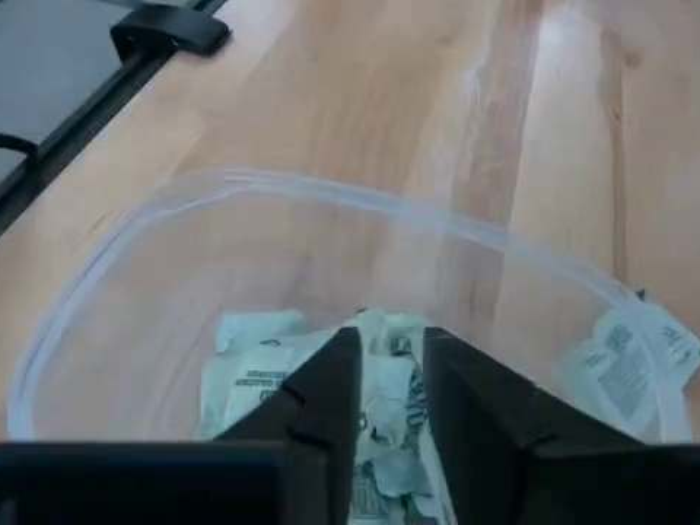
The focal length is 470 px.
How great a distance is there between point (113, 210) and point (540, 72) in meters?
0.23

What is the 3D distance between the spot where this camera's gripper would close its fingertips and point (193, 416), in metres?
0.07

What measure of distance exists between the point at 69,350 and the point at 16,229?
2.37 inches

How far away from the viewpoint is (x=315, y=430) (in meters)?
0.06

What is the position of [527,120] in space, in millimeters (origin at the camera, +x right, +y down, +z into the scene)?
(86, -69, 230)

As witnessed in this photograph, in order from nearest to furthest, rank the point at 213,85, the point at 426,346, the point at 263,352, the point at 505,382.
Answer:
1. the point at 505,382
2. the point at 426,346
3. the point at 263,352
4. the point at 213,85

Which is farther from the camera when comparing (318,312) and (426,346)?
(318,312)

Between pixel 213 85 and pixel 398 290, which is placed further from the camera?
pixel 213 85

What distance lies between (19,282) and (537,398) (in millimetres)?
170

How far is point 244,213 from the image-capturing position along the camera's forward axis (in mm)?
185

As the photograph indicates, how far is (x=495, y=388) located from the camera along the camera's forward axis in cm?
7.4

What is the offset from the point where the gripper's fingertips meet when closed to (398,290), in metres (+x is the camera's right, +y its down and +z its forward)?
(0.008, -0.009, 0.060)

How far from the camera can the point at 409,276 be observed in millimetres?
173

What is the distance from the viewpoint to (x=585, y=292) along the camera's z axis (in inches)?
6.85

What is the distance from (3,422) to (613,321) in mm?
195

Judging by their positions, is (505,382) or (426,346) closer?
(505,382)

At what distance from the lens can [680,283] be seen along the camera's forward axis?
17.9 cm

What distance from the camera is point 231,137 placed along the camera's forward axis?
210mm

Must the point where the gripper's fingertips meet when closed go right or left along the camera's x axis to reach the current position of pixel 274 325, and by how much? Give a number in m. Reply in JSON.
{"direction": "left", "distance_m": 0.032}

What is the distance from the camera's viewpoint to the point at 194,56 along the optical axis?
9.63 inches

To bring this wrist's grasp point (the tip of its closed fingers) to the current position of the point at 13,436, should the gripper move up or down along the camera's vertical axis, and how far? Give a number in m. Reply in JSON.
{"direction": "down", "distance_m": 0.030}

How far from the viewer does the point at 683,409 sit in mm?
148

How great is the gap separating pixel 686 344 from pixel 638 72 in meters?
0.17

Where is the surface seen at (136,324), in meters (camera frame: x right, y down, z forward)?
(-0.071, 0.020, 0.154)

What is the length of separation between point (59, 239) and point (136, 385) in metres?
0.07

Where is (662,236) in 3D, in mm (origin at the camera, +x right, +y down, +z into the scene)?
(127, -10, 192)

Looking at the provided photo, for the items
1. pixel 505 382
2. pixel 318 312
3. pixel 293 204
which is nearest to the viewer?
pixel 505 382
